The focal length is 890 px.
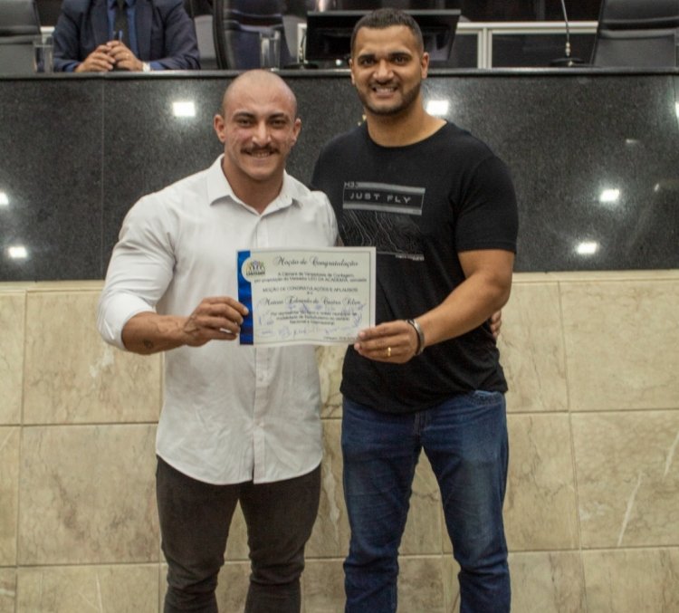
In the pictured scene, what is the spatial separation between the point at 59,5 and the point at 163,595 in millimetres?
4685

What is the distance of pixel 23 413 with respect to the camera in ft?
8.83

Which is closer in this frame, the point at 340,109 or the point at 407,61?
the point at 407,61

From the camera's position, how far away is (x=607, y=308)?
2777 mm

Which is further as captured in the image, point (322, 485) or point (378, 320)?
point (322, 485)

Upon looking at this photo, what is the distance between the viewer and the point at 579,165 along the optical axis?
2873 millimetres

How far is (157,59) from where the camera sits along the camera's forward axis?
358 centimetres

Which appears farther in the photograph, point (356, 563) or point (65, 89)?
point (65, 89)

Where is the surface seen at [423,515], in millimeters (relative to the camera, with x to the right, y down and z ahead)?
(256, 639, 2719)

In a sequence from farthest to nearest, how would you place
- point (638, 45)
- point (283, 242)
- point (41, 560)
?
point (638, 45) → point (41, 560) → point (283, 242)

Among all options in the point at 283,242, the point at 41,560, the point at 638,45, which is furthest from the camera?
the point at 638,45

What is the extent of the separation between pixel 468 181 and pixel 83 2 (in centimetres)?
227

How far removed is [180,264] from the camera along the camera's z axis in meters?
1.95

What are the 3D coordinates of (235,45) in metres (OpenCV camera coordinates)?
(-0.46, -1.17, 3.99)

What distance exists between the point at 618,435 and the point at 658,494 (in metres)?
0.21

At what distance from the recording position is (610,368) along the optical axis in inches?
109

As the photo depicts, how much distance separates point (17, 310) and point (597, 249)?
1.83 meters

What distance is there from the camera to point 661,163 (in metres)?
2.89

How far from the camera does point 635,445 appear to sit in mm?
2742

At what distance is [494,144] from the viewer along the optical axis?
2879 mm

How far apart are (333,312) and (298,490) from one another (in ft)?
1.48

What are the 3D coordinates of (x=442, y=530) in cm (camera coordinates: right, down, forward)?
(31, 68, 272)

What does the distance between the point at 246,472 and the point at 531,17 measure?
15.8 ft
